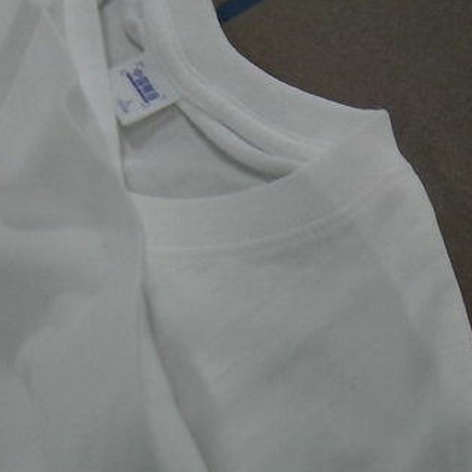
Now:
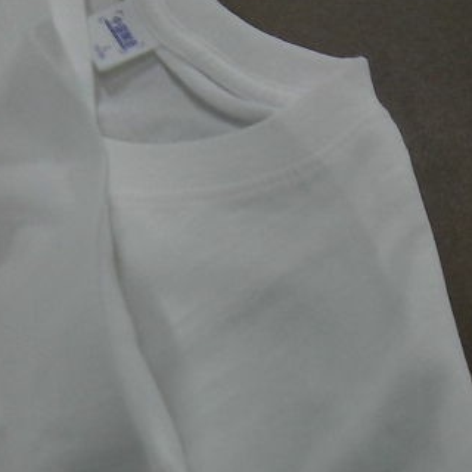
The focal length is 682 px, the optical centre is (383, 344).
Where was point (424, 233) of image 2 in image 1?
[450, 287]
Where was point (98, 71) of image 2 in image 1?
[122, 126]
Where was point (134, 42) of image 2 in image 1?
[156, 94]
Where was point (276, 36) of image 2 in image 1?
[296, 86]
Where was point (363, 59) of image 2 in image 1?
[385, 112]
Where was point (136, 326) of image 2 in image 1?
[172, 385]
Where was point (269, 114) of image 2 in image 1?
[293, 168]
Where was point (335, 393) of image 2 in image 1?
[369, 450]
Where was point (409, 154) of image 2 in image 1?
[432, 205]
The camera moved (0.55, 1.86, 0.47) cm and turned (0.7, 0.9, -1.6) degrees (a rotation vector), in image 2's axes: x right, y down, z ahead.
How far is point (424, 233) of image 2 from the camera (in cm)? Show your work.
In image 1: (450, 287)
Lens distortion: small
Corrected for the turn = (450, 287) rotated by (-0.7, -0.9, 1.6) degrees = (441, 297)
Disparity in y = 297 − 233 = 64 px
Pixels from centre = 297 − 344 = -47 px
Depth = (focal length × move down − pixels from centre × move ahead) ÷ disparity = (682 × 1.86 − (-47) × 0.47) ÷ 64 = (1268.52 − (-22.09)) ÷ 64 = 1290.61 ÷ 64 = 20.2 cm
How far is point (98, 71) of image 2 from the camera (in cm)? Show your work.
In image 1: (122, 126)
Lens distortion: small
Corrected for the turn = (122, 126) rotated by (-0.7, -0.9, 1.6) degrees = (117, 126)
Disparity in y = 126 − 71 = 55 px
Pixels from centre = 126 − 344 = -218 px
Depth = (focal length × move down − pixels from centre × move ahead) ÷ disparity = (682 × 1.86 − (-218) × 0.47) ÷ 55 = (1268.52 − (-102.46)) ÷ 55 = 1370.98 ÷ 55 = 24.9 cm
